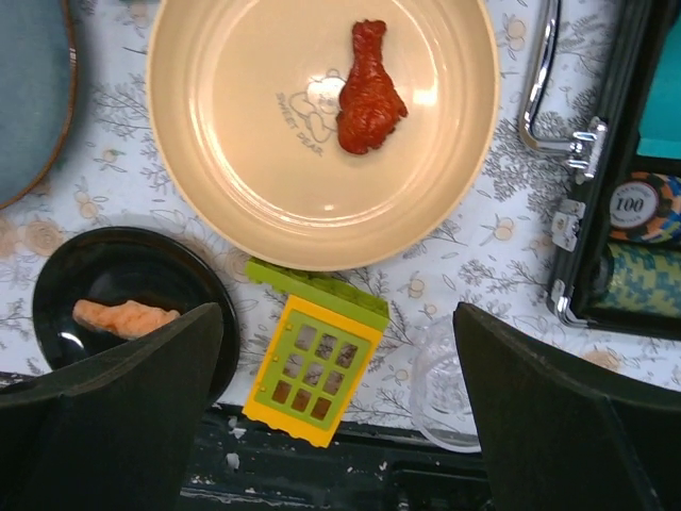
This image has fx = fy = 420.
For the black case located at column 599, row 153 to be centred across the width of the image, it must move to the left.
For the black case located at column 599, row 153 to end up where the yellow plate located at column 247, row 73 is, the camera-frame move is 7.7 inches left, 2.2 inches up and 1.1 inches forward.
